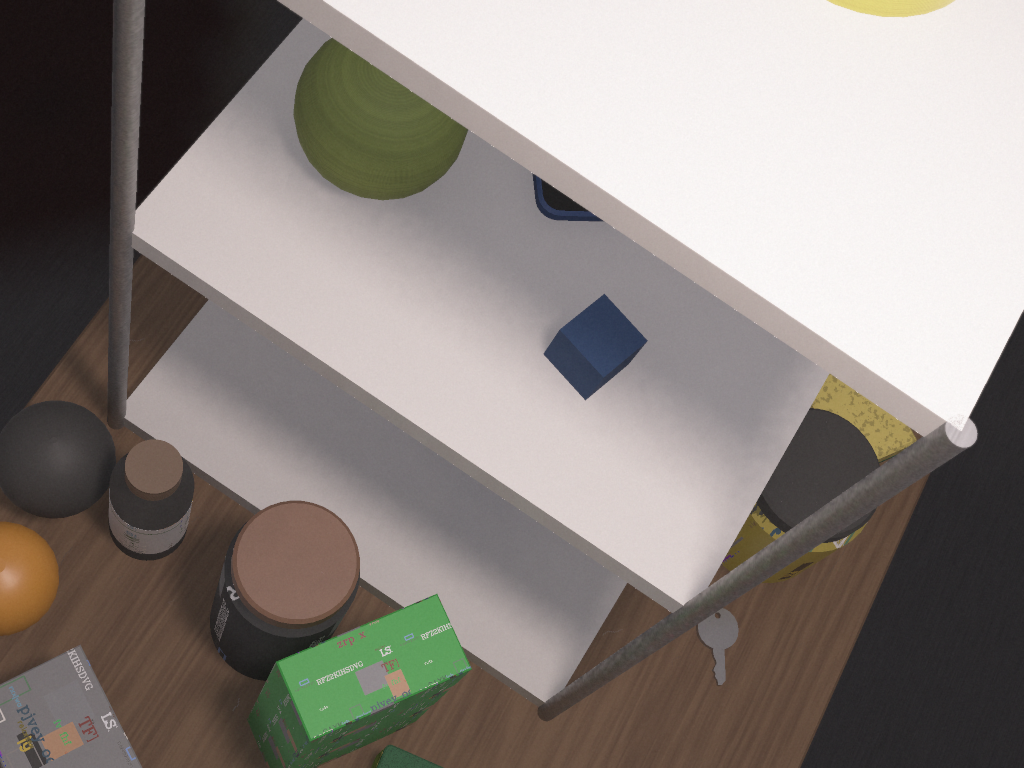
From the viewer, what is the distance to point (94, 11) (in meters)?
1.815

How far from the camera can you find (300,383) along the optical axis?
97.3 cm

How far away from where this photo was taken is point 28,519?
0.919m

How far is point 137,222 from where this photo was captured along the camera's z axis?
2.360 feet

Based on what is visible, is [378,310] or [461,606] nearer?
[378,310]

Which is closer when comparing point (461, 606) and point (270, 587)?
point (270, 587)

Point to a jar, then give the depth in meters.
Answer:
[283,586], 0.795 meters

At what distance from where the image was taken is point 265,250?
2.393ft

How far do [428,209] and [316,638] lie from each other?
23.4cm

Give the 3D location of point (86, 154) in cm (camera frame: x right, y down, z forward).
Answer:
(-46.7, -25.2, 174.9)

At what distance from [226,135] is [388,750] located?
35.4 centimetres

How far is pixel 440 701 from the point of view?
93.8cm

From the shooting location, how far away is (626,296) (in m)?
0.765

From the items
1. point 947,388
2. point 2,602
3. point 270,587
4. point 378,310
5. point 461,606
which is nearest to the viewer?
point 947,388

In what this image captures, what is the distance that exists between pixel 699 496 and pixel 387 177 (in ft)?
0.669

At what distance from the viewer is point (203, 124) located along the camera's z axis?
1.796m

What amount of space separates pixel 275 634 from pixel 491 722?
0.187 meters

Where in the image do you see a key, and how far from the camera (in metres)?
(718,639), 0.989 metres

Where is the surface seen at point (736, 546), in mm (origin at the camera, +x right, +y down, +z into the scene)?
(137, 100, 975)
